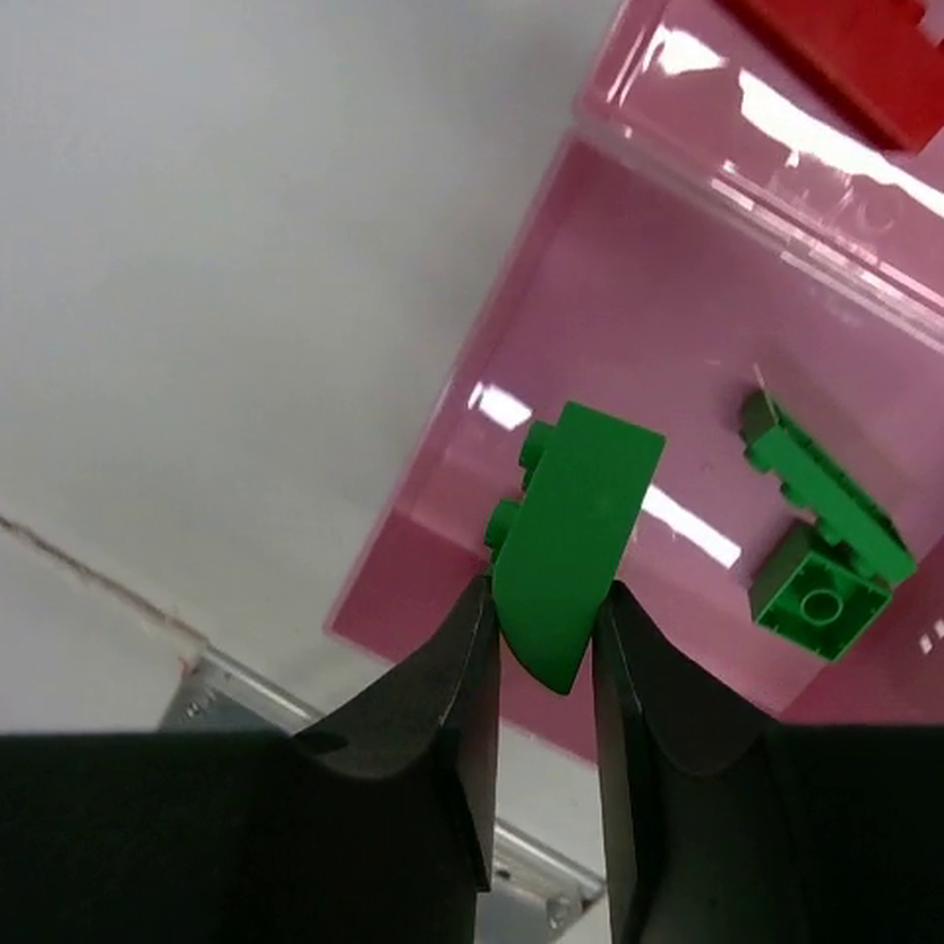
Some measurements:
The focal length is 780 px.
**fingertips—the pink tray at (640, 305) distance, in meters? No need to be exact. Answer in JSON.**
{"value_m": 0.12}

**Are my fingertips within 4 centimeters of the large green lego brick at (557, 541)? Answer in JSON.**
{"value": true}

